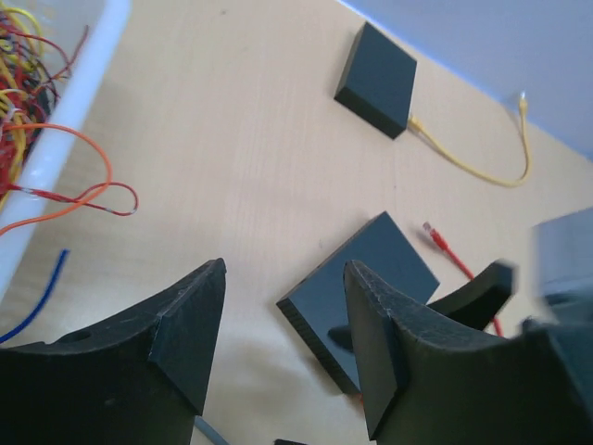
Q1. Suppose the camera sits at the origin with axes x right, y down, z forward. Where, in metres, is the black switch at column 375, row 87?
A1. (0.098, -0.179, 0.462)

